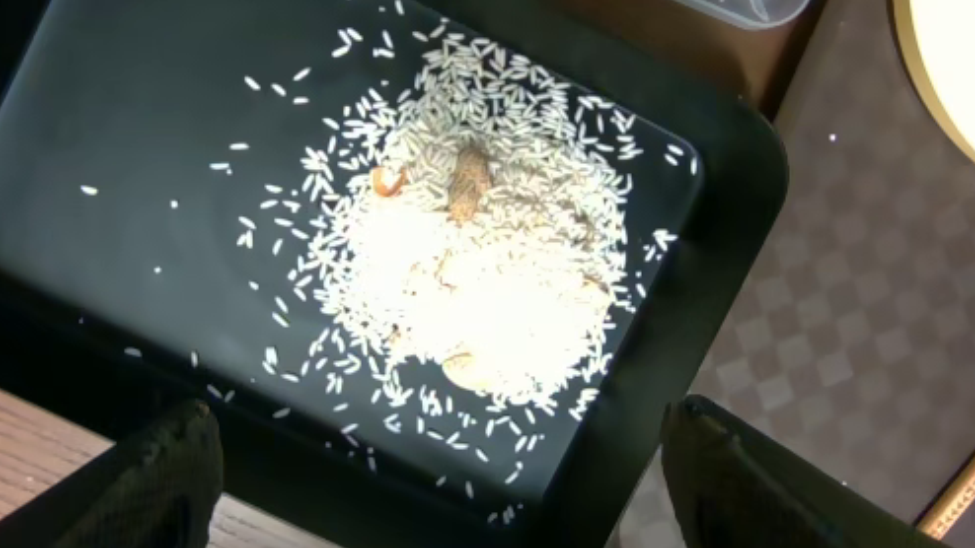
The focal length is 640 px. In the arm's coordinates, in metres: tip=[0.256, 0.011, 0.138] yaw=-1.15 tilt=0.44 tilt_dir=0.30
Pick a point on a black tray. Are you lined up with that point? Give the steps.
Black tray: pixel (40, 146)
Where the gripper would land: (411, 288)
Error right in the image ~ -0.137 m
Error up in the image ~ 0.051 m
Image right, in the arm's axes = (cos(yaw), sin(yaw)) = (cos(-1.15), sin(-1.15)) = (0.408, -0.913)
Image up, in the arm's axes = (-sin(yaw), cos(yaw)) = (0.913, 0.408)
Move = error right * image right + error up * image up = -0.137 * (0.408, -0.913) + 0.051 * (0.913, 0.408) = (-0.009, 0.146) m
Target = tip + move = (0.256, 0.011) + (-0.009, 0.146) = (0.247, 0.157) m
Length of the move = sqrt((-0.009)**2 + 0.146**2) = 0.146 m
Lined up (within 0.02 m)? 0.146 >= 0.02, so no
